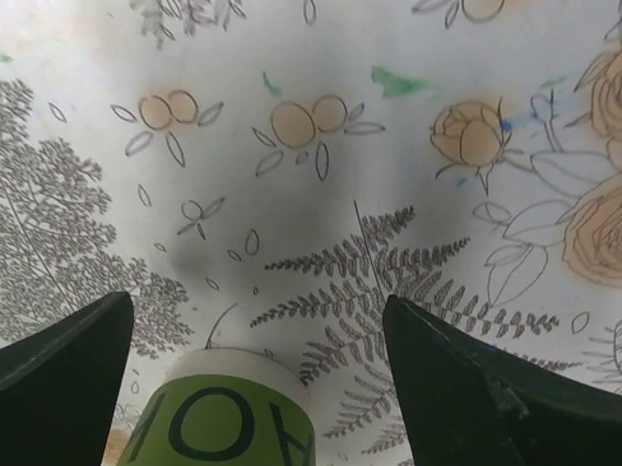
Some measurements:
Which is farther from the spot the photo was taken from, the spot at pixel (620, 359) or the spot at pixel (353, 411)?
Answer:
The spot at pixel (353, 411) is deeper.
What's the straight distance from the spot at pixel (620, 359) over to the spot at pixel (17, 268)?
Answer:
Close to 20.8 cm.
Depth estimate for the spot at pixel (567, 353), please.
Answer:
Its depth is about 17.3 cm.
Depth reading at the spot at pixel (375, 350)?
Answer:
The depth is 17.9 cm.
